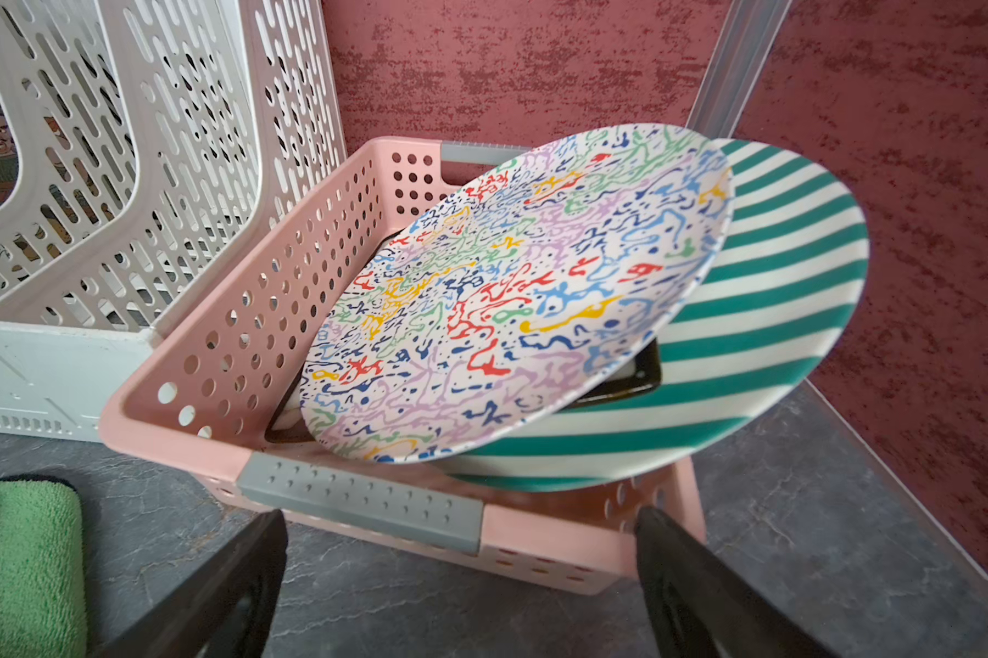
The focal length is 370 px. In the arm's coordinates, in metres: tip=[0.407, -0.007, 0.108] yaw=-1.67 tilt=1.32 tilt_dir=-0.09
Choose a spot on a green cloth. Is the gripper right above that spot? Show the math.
Green cloth: at (19, 588)
Going straight down, the gripper lands at: (459, 633)
Gap right in the picture: about -0.183 m
Gap up in the picture: about 0.008 m
Picture right, in the arm's axes = (cos(yaw), sin(yaw)) = (cos(-1.67), sin(-1.67)) = (-0.099, -0.995)
Picture up, in the arm's axes = (-sin(yaw), cos(yaw)) = (0.995, -0.099)
Move = gap right * picture right + gap up * picture up = -0.183 * (-0.099, -0.995) + 0.008 * (0.995, -0.099) = (0.026, 0.181) m
New position = tip + move = (0.407, -0.007) + (0.026, 0.181) = (0.433, 0.174) m
Length of the move = sqrt(0.026^2 + 0.181^2) = 0.183 m
Lined up (within 0.02 m)? 0.183 >= 0.02, so no
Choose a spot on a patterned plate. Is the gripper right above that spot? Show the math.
Patterned plate: at (539, 275)
Going straight down, the gripper lands at: (459, 633)
Gap right in the picture: about 0.042 m
Gap up in the picture: about 0.118 m
Picture right, in the arm's axes = (cos(yaw), sin(yaw)) = (cos(-1.67), sin(-1.67)) = (-0.099, -0.995)
Picture up, in the arm's axes = (-sin(yaw), cos(yaw)) = (0.995, -0.099)
Move = gap right * picture right + gap up * picture up = 0.042 * (-0.099, -0.995) + 0.118 * (0.995, -0.099) = (0.113, -0.053) m
New position = tip + move = (0.407, -0.007) + (0.113, -0.053) = (0.520, -0.060) m
Length of the move = sqrt(0.113^2 + (-0.053)^2) = 0.125 m
Lined up (within 0.02 m)? 0.125 >= 0.02, so no
